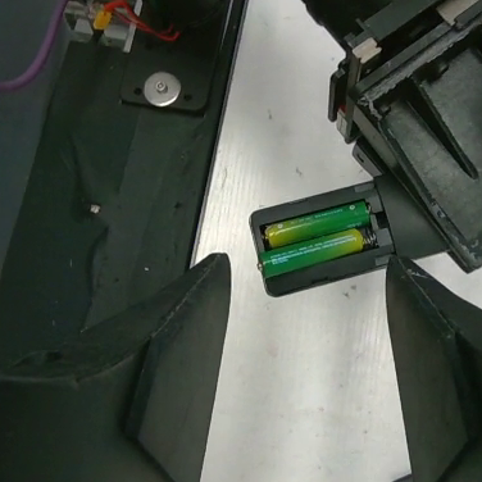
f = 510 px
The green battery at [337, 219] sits 62 mm from the gripper's fingertips.
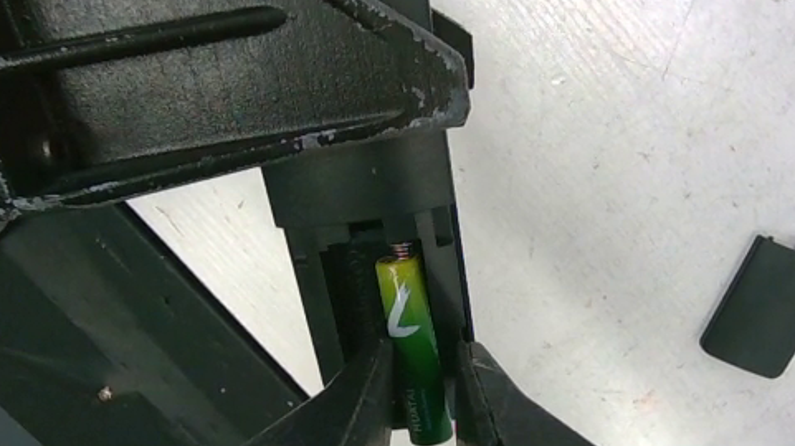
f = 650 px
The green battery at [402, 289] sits 18 mm from the gripper's fingertips.
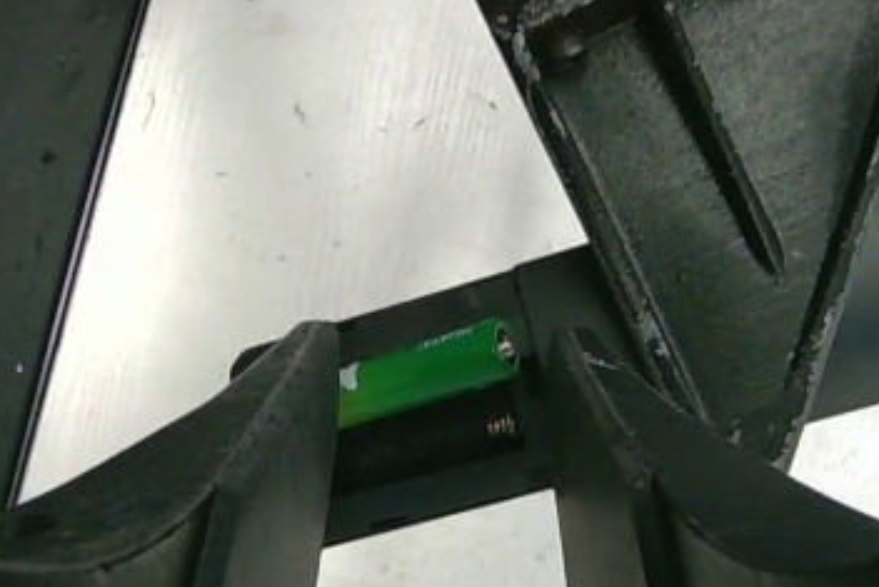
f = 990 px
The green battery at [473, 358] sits 11 mm from the gripper's fingertips.
